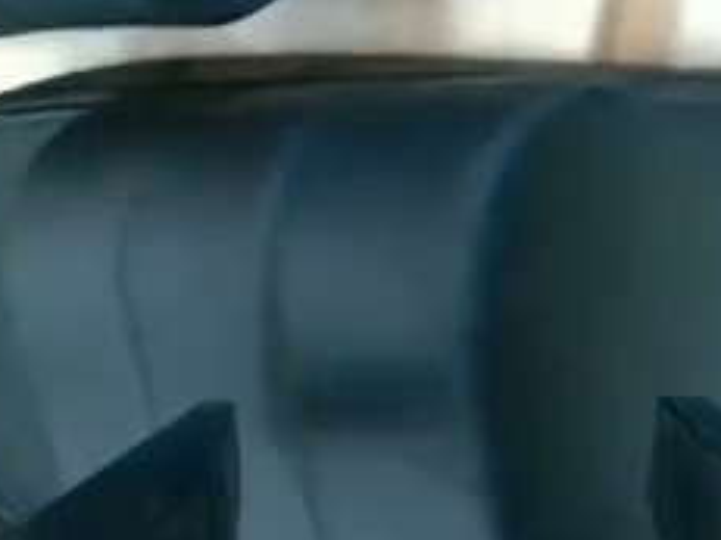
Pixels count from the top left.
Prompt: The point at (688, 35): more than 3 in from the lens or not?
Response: yes

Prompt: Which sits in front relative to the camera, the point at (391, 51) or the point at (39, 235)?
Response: the point at (39, 235)

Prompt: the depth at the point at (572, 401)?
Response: around 5.2 in

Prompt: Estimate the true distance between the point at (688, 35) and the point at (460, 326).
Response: around 2.3 in

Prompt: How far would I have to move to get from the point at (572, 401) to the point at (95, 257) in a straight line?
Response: around 2.6 in

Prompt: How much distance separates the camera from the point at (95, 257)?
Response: around 5.2 in

